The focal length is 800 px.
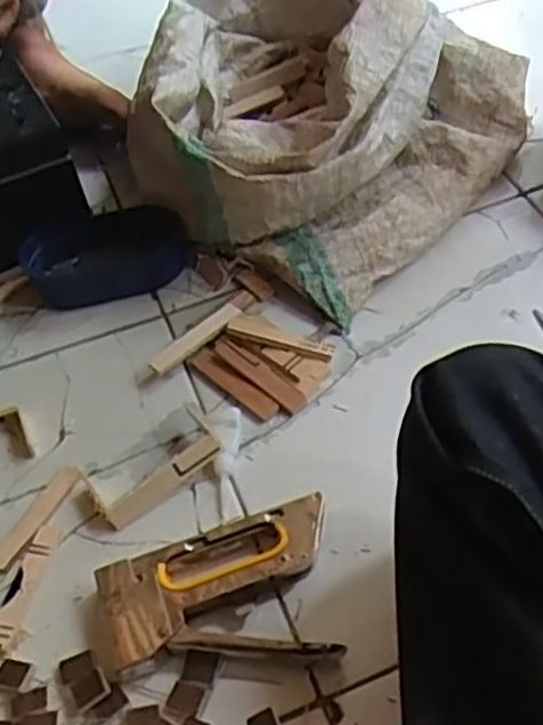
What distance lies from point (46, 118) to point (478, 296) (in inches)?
17.30

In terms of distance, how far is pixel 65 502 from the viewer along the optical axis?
0.64 metres

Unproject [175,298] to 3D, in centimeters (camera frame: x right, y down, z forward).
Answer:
(-9.4, -6.2, 79.2)

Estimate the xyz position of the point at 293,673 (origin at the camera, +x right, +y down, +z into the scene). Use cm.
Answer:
(1.5, 20.9, 53.3)

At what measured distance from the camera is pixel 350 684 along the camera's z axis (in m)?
0.53

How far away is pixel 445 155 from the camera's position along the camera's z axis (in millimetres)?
816

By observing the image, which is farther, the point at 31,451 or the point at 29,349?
the point at 29,349

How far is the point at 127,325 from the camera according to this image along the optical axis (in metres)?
0.77

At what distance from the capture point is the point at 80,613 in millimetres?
581

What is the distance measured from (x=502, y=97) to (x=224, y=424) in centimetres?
49.1

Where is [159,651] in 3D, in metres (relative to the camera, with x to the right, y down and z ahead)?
(-0.077, 0.198, 0.549)

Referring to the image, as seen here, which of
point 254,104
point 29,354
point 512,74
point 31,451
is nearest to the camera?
point 31,451

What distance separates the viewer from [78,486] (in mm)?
650

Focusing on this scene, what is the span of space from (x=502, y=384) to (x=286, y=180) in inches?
12.90

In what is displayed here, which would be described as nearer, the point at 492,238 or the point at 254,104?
the point at 492,238

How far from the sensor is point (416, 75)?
80.7 cm

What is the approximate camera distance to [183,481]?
64.3cm

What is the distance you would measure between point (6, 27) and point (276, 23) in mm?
347

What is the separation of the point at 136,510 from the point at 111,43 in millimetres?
816

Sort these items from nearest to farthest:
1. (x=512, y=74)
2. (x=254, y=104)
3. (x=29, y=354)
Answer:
(x=29, y=354) < (x=512, y=74) < (x=254, y=104)

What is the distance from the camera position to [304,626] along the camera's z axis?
0.56m

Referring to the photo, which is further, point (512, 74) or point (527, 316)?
point (512, 74)

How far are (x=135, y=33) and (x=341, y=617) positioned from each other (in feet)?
3.02
